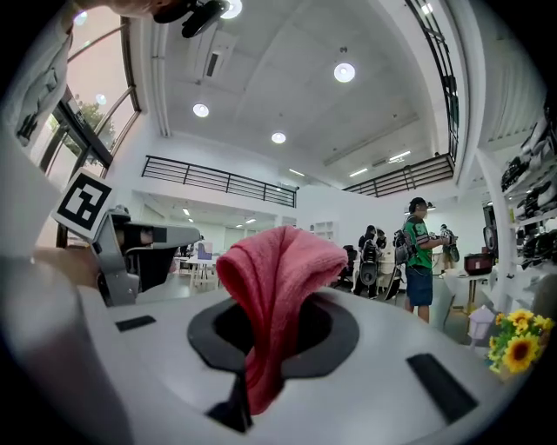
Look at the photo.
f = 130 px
Note to self: check how much farther point (198, 172) is from the camera than point (385, 226). Answer in a sentence.
Taking point (385, 226) as the reference, point (198, 172) is farther away by 1.45 meters.
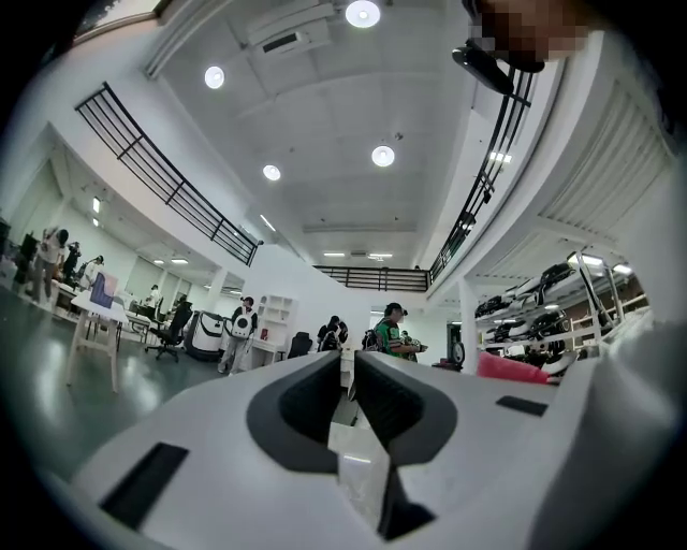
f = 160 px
Note to self: check how much farther point (227, 307) is from the camera than point (288, 322). Answer in a sentence.
Taking point (288, 322) as the reference, point (227, 307) is farther away by 2.13 meters.
